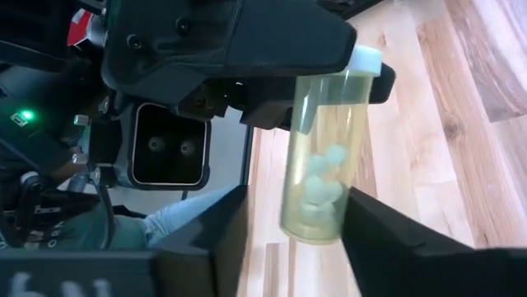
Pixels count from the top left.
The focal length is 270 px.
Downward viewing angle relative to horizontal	40°
